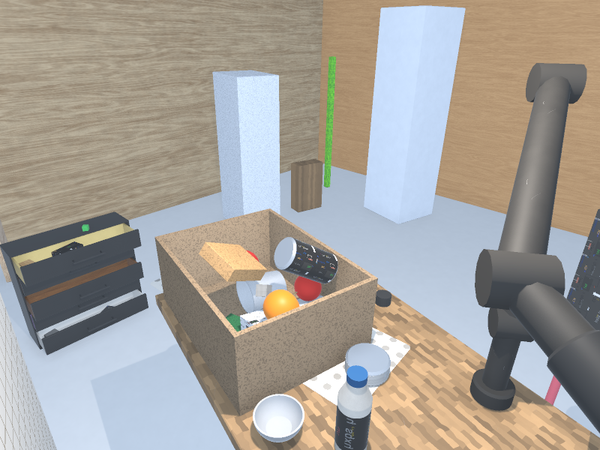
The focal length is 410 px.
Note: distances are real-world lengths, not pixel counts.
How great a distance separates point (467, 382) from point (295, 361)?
329 mm

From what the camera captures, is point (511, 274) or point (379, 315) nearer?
point (511, 274)

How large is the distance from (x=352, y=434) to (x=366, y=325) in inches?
9.54

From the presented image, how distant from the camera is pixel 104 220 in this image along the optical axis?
2.15 meters

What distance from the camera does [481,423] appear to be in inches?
27.14

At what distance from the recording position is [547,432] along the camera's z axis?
67.5cm

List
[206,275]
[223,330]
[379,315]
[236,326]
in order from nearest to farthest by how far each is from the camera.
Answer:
[223,330], [236,326], [379,315], [206,275]

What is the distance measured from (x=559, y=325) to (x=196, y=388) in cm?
174.9

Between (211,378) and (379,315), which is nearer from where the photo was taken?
(211,378)

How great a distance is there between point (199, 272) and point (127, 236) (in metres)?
1.19

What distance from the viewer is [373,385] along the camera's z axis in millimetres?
751

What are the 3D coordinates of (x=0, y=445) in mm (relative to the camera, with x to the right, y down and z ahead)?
(-396, 292, 542)

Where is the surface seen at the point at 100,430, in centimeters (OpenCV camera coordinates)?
(-78.3, 81.0, 161.3)

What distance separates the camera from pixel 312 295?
0.86 metres

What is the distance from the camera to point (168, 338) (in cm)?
209.7

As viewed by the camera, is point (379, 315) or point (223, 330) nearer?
point (223, 330)

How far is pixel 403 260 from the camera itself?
284.1 cm

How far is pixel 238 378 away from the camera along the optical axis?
0.66 meters

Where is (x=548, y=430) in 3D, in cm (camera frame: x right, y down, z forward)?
(41.2, 34.0, 67.9)

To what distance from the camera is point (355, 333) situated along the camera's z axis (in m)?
0.80

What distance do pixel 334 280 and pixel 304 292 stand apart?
0.243 ft

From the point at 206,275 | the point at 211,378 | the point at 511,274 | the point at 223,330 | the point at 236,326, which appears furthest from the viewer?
the point at 206,275

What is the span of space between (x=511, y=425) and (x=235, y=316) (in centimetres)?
54.6
